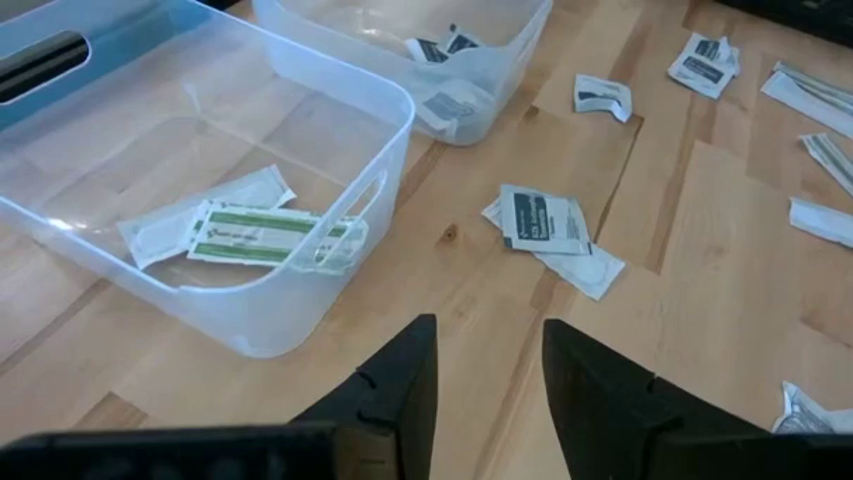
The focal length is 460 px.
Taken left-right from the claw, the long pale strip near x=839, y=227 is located 27 cm right.
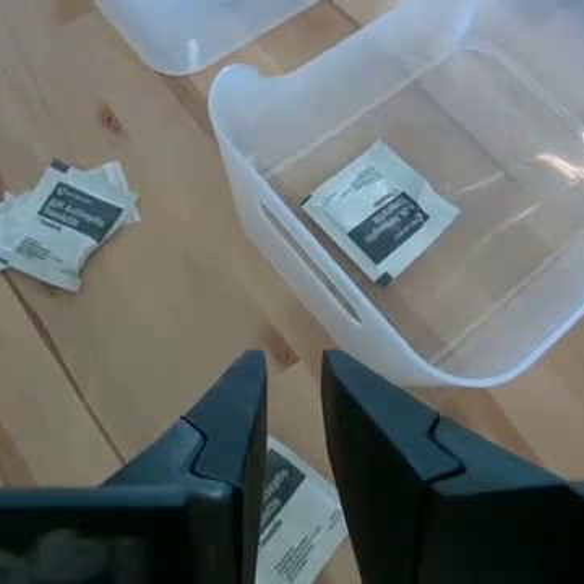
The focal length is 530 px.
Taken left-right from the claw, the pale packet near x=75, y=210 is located 10 cm left.
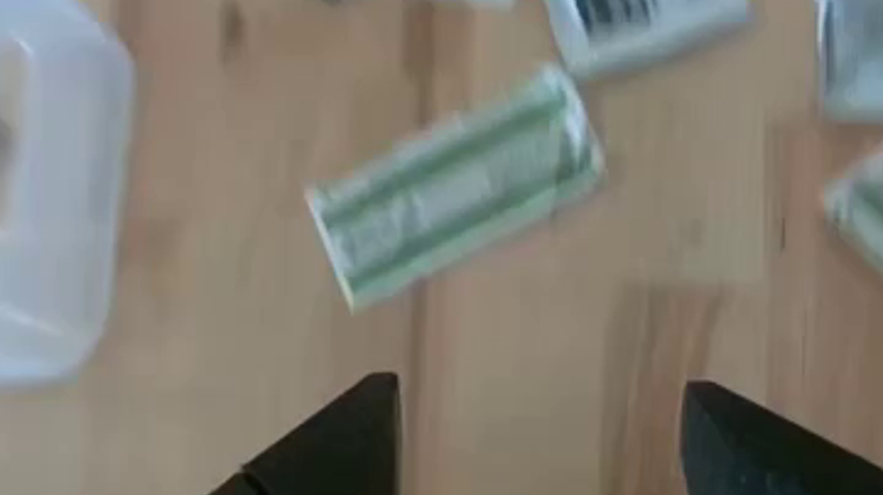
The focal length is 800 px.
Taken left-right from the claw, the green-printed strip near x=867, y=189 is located 10 cm right.
